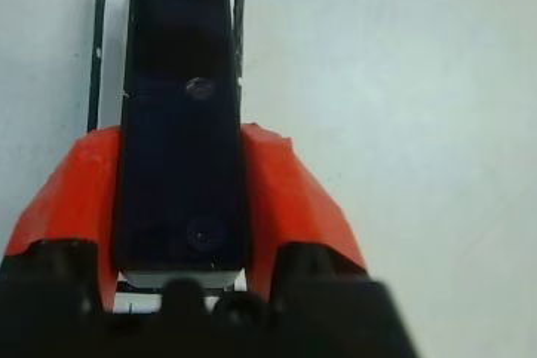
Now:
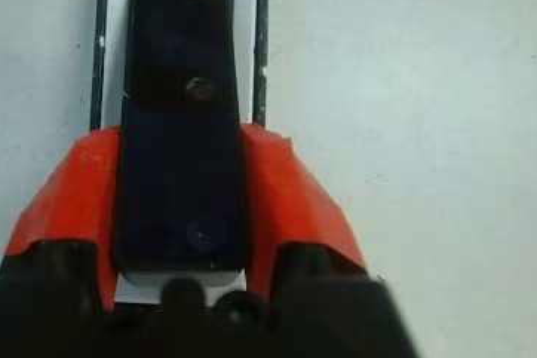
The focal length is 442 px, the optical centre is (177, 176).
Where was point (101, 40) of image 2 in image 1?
[98, 51]
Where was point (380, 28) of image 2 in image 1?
[343, 45]
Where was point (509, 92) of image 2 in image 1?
[456, 102]
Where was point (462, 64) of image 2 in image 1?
[415, 77]
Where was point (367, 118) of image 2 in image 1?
[332, 123]
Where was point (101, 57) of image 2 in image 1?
[98, 67]
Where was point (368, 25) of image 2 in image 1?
[333, 42]
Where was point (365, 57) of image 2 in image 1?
[330, 70]
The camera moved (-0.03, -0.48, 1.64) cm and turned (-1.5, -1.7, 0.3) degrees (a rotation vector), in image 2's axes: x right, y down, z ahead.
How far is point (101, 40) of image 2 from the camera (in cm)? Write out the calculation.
Match in image 1: (98, 51)
Lens distortion: small
With the camera's turn undone = (98, 51) rotated by (1.5, 1.7, -0.3) degrees = (110, 39)
Shift in x = 110 − 101 = 9 px, too small to triangulate
Depth ≈ 12.4 cm
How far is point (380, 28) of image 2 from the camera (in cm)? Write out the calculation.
Match in image 1: (343, 45)
Lens distortion: small
With the camera's turn undone = (343, 45) rotated by (1.5, 1.7, -0.3) degrees = (359, 30)
Shift in x = 359 − 380 = -21 px
Pixels from centre = 359 − 177 = 182 px
Depth = (focal length × move right − pixels from centre × move ahead) / shift = (442 × (-0.03) − 182 × 1.64) / (-21) = (-13.26 − 298.48) / (-21) = -311.74 / (-21) = 14.8 cm
